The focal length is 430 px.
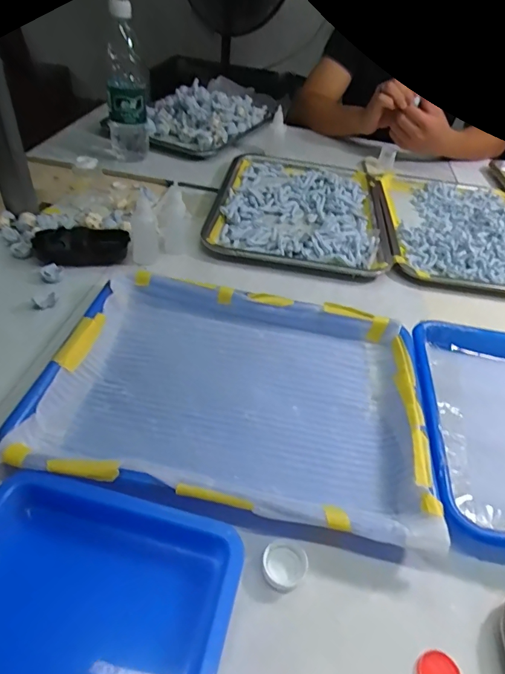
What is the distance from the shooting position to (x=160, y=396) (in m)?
0.40

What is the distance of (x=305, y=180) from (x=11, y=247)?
0.48 m

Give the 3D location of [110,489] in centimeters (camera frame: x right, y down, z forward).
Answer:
(-9.9, 10.7, 29.8)

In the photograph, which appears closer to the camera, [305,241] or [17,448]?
[17,448]

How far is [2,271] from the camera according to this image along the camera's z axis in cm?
49.8

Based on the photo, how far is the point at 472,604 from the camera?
0.961 feet

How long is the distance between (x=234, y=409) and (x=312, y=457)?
0.08m

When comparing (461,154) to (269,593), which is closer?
(269,593)

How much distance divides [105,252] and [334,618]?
0.46m

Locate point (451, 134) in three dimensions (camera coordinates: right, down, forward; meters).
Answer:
(0.409, -0.416, 0.883)

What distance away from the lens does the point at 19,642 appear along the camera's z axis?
248 millimetres

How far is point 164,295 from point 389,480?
308 millimetres

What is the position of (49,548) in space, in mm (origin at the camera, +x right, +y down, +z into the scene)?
(-134, 139, 280)

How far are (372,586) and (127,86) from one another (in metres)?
0.81

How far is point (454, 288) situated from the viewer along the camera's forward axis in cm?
58.7

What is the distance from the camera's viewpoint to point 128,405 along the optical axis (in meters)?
0.38

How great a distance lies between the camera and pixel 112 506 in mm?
296

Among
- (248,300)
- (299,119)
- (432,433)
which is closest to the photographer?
(432,433)

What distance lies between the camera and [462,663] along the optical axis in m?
0.26

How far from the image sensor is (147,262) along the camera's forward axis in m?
0.56

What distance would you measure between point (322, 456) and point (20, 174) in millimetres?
506

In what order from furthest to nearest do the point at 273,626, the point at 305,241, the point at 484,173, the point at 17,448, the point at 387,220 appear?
1. the point at 484,173
2. the point at 387,220
3. the point at 305,241
4. the point at 17,448
5. the point at 273,626

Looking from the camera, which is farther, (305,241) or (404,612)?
(305,241)
